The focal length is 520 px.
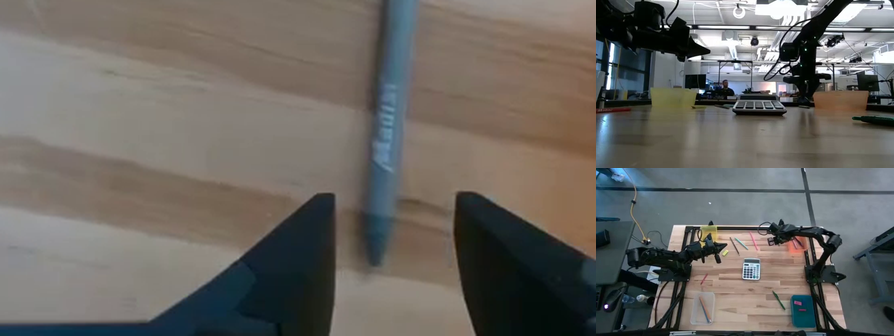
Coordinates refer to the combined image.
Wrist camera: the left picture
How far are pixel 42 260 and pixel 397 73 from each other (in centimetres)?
10.5

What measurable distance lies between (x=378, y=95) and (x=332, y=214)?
55 mm

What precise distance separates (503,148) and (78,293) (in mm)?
121

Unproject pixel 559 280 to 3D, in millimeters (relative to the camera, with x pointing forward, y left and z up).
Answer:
(66, -34, -15)

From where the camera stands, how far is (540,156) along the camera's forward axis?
0.465ft

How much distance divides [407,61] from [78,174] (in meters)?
0.091

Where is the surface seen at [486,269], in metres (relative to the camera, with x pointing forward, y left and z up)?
(0.086, -0.031, -0.017)

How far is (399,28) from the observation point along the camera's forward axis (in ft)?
0.443

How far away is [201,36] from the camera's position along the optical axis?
13.7 cm

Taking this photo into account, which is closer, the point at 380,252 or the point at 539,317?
the point at 539,317

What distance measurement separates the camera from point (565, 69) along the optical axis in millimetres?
139

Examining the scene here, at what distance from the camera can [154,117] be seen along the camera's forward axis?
139 millimetres

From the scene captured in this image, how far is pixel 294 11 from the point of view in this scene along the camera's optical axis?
136mm

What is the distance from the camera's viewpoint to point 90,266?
144 mm

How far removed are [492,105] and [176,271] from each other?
3.81 inches

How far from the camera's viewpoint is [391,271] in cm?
14.5

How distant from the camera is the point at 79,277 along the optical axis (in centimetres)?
14.4

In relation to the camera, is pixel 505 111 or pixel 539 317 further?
pixel 505 111

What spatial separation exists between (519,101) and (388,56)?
4.0cm

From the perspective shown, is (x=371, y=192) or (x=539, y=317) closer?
(x=539, y=317)

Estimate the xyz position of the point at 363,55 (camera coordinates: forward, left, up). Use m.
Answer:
(0.138, -0.018, 0.030)
